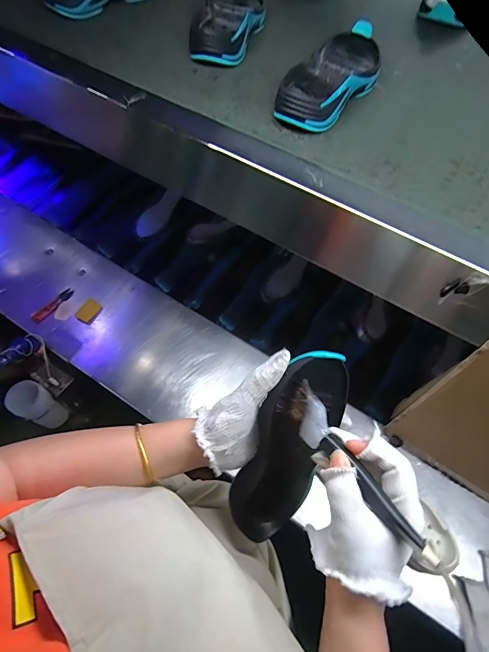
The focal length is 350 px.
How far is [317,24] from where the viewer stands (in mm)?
565

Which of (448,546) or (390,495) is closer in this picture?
(390,495)

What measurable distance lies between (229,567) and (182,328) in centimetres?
56.9

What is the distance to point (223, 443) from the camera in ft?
1.081

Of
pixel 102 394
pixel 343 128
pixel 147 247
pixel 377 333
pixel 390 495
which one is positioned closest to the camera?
pixel 390 495

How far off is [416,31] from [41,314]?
86.0cm

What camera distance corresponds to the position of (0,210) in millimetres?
963

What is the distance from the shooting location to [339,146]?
0.410 metres

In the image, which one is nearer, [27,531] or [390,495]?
[27,531]

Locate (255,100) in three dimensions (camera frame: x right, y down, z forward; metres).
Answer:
(0.014, -0.279, 0.455)

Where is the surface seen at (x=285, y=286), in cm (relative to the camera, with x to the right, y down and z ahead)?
(9.8, -9.2, 83.5)

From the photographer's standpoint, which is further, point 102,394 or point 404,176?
point 102,394

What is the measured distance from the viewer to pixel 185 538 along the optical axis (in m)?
0.240

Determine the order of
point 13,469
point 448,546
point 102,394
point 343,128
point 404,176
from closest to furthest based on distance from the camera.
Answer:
1. point 13,469
2. point 404,176
3. point 343,128
4. point 448,546
5. point 102,394

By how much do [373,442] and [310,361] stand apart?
3.36 inches

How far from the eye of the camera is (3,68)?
0.774m

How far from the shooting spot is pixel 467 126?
1.417ft

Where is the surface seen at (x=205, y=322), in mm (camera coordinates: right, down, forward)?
(-85, -6, 784)

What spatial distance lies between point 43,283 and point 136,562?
794mm

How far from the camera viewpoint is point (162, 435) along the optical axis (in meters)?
0.351

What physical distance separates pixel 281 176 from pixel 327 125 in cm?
11.2

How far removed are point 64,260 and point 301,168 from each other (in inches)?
27.44

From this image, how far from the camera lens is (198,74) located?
1.597 ft
